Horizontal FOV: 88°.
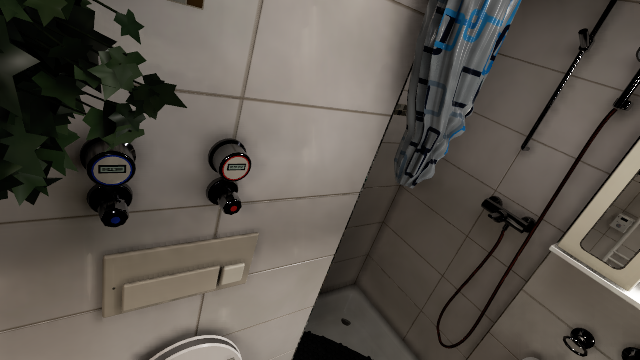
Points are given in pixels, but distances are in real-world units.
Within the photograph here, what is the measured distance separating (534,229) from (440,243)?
1.539 ft

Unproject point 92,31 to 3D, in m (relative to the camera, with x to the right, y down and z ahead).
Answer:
(-0.211, -0.138, 0.309)

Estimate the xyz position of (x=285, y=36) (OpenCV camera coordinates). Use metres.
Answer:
(-0.065, -0.270, 0.626)

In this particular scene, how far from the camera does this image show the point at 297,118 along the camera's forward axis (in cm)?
74.2

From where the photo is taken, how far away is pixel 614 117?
1.112m

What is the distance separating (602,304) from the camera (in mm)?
1093

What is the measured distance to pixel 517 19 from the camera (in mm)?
1334

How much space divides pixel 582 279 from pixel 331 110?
3.481 feet

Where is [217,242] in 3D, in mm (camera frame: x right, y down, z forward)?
(-244, 149, 792)

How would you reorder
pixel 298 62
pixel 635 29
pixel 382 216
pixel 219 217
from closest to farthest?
pixel 298 62 → pixel 219 217 → pixel 635 29 → pixel 382 216

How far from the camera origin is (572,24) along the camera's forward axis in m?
1.192

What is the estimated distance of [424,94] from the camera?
30.22 inches

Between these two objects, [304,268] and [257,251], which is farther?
[304,268]

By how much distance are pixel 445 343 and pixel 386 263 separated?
0.492 m

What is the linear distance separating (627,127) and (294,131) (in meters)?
1.114

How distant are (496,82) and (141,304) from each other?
4.901 ft

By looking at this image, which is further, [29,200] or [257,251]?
[257,251]

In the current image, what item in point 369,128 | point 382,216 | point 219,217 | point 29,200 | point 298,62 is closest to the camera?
point 29,200

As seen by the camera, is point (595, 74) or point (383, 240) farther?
point (383, 240)

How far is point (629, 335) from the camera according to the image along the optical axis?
104.3cm

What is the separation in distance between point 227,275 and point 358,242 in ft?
3.814

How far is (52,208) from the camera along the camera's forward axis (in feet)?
1.846

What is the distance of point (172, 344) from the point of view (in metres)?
0.917
